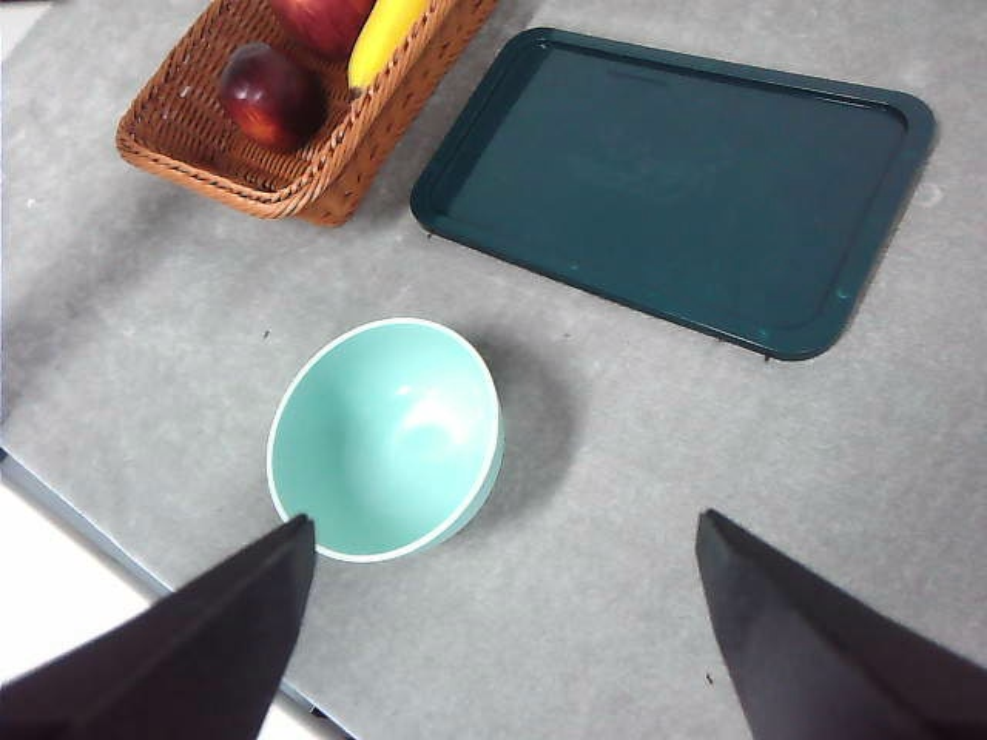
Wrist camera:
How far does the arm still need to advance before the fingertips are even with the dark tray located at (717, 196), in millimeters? 287 millimeters forward.
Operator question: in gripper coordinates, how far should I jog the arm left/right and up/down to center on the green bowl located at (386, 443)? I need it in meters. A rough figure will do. Shift 0.07 meters to the left and 0.10 meters down.
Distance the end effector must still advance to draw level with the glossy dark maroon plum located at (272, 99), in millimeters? 390 millimeters.
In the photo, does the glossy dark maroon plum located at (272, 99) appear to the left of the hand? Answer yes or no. yes
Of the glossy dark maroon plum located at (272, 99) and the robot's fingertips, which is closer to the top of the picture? The glossy dark maroon plum located at (272, 99) is closer to the top edge than the robot's fingertips.
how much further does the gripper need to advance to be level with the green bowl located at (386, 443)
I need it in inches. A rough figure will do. Roughly 9 inches.
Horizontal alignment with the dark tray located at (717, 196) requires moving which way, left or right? From what I can see, right.
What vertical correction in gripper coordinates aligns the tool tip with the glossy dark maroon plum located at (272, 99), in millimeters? Shift 71 millimeters up.
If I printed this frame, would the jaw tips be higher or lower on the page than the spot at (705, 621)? In the frame, the jaw tips appear higher than the spot at (705, 621).
